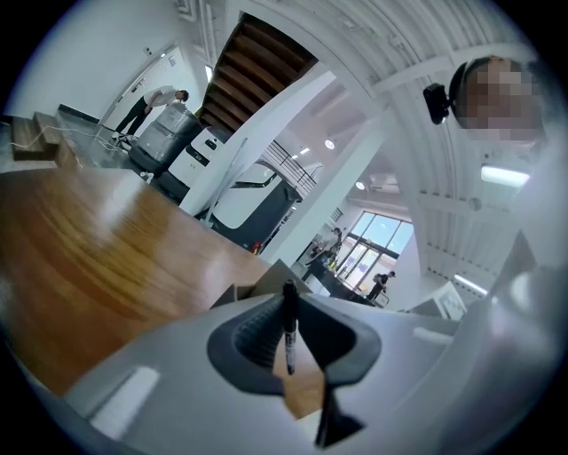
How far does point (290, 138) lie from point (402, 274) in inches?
301.05

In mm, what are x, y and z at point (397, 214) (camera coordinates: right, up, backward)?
(5426, 635, -5419)

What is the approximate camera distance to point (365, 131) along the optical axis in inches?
46.89

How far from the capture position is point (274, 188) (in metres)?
1.392

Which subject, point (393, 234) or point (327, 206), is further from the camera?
point (393, 234)

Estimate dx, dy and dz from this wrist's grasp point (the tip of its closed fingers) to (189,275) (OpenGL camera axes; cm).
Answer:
(-21.7, -5.1, -13.4)

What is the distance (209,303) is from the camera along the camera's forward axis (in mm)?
222

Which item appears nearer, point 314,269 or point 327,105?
point 314,269

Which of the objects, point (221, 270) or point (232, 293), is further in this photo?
point (221, 270)

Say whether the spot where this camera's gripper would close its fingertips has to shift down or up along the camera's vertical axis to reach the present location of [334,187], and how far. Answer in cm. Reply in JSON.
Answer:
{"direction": "up", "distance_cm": 40.4}

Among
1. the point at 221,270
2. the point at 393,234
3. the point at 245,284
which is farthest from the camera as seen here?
the point at 393,234

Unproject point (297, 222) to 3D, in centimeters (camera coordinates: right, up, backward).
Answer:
(9.9, 4.2, -110.9)

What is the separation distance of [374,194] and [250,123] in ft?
23.598

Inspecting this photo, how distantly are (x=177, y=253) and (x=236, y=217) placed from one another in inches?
43.81

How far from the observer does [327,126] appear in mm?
4669

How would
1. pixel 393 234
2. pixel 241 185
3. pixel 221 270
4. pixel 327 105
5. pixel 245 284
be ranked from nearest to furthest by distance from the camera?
pixel 245 284 → pixel 221 270 → pixel 241 185 → pixel 327 105 → pixel 393 234

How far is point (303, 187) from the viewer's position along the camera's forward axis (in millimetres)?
6741

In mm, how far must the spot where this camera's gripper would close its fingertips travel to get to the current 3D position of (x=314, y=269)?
1415

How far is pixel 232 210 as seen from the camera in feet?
4.374

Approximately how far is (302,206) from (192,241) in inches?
39.05

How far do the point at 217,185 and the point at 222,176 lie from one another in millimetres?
154

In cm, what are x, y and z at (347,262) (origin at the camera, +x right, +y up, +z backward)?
(316.9, -180.5, -642.3)

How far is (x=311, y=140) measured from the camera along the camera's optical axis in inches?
223.48

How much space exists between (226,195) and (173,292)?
1.338m

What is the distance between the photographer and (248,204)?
1353mm

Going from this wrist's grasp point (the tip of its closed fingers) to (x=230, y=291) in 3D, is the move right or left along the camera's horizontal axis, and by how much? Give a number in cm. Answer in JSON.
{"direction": "left", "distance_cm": 8.8}

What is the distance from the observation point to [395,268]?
4.283 metres
